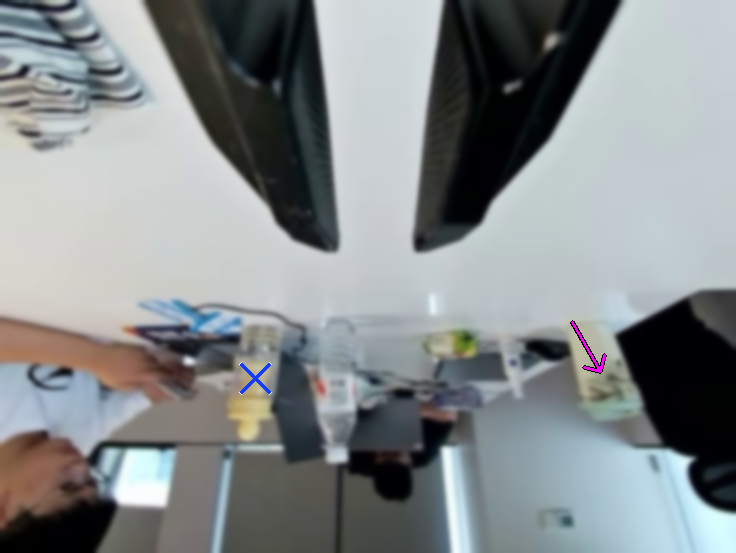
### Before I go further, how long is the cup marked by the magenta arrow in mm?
~166 mm

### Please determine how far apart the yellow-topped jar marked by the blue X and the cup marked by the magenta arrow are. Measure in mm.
~602 mm

